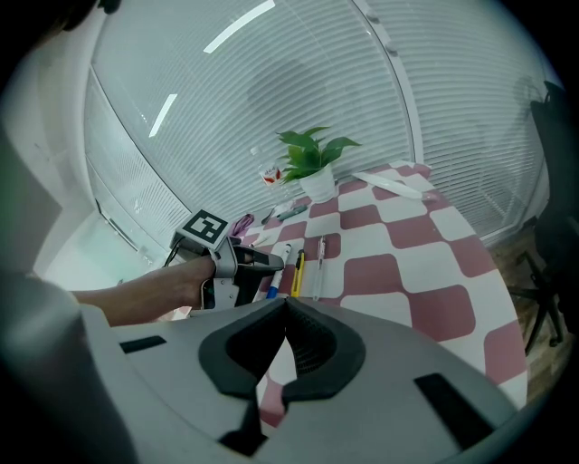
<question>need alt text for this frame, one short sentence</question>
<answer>A wide-angle view from a gripper shows a checkered table with pens and a potted plant by window blinds.</answer>
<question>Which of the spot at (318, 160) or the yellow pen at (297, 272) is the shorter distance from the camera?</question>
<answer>yellow pen at (297, 272)</answer>
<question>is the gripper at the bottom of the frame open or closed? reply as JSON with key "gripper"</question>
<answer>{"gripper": "open"}</answer>
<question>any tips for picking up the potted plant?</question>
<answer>grip the pot, not the leaves</answer>
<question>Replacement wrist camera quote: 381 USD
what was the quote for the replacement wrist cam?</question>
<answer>The replacement wrist camera was quoted at 381 USD.</answer>
